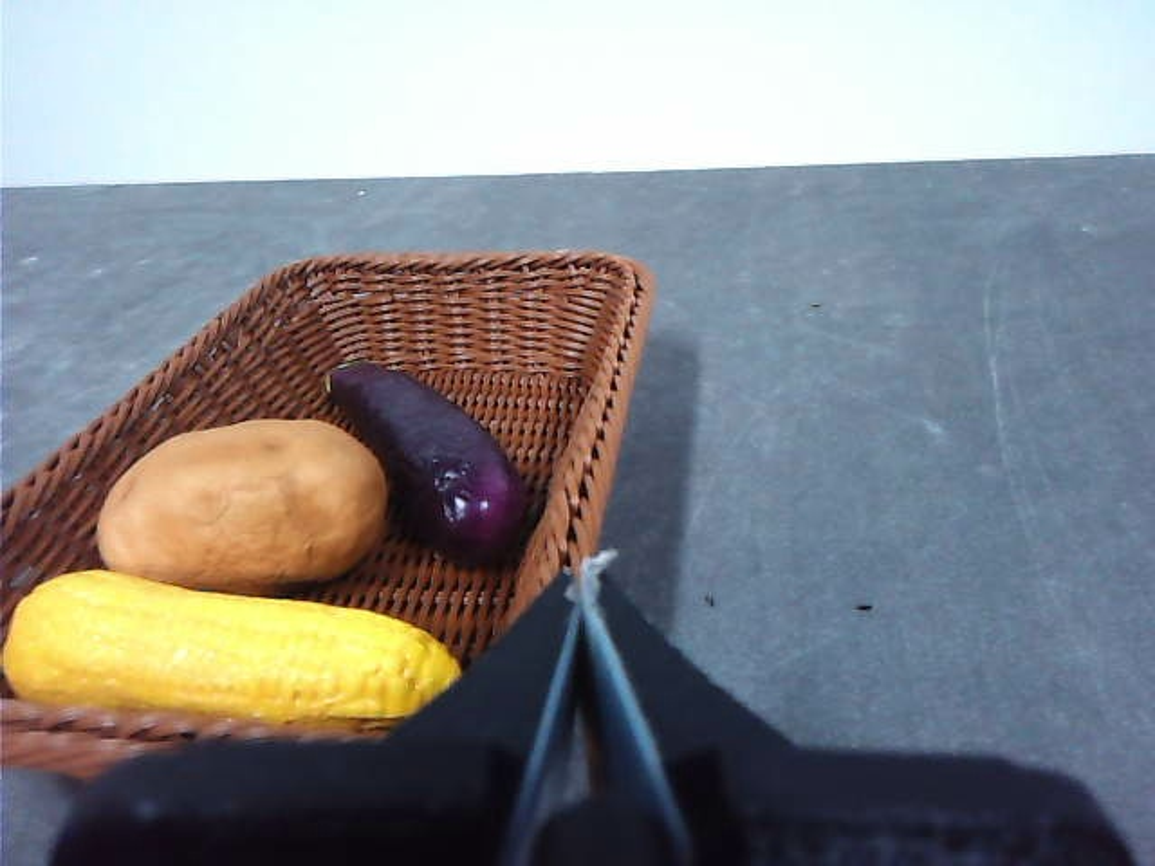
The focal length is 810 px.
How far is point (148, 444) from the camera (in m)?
0.306
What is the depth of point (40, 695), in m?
0.219
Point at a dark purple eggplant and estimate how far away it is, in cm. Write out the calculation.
Pixel: (435, 460)
Edges: (393, 484), (479, 424)
Apparent size = √((479 - 393)² + (484 - 424)²) = 105 px
Real size ≈ 3.7 cm
Distance from the camera = focal length × real size / apparent size = 810 × 3.7 / 105 = 28.5 cm
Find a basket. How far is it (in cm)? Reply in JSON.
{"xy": [596, 386], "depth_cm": 30.2}
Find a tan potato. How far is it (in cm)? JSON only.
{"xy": [244, 507], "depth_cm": 24.9}
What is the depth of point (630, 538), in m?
0.318
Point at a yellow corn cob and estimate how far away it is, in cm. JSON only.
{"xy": [226, 652], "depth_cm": 21.7}
